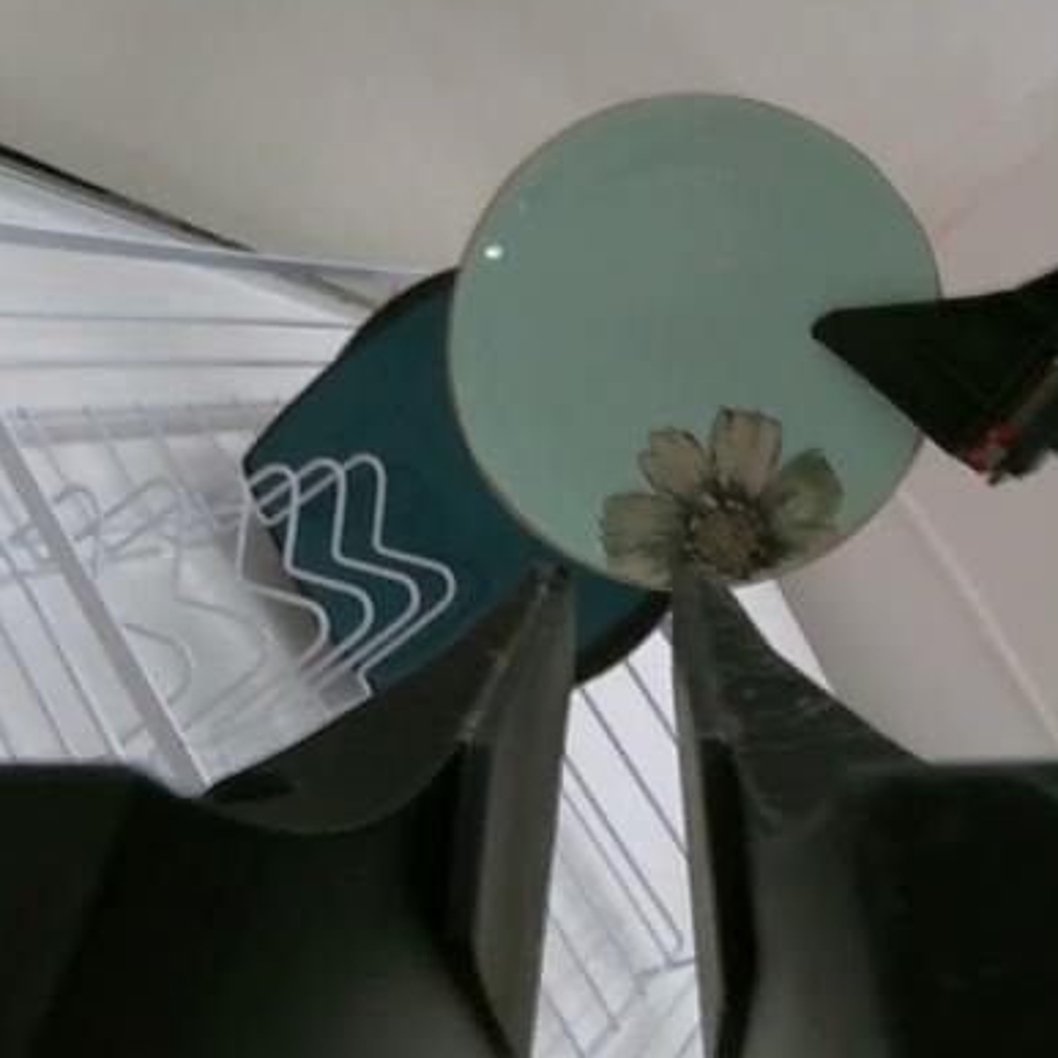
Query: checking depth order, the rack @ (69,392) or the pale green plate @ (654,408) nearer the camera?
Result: pale green plate
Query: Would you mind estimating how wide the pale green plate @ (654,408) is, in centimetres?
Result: 15.5
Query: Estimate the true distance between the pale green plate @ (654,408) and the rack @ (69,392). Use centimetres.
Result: 28.8
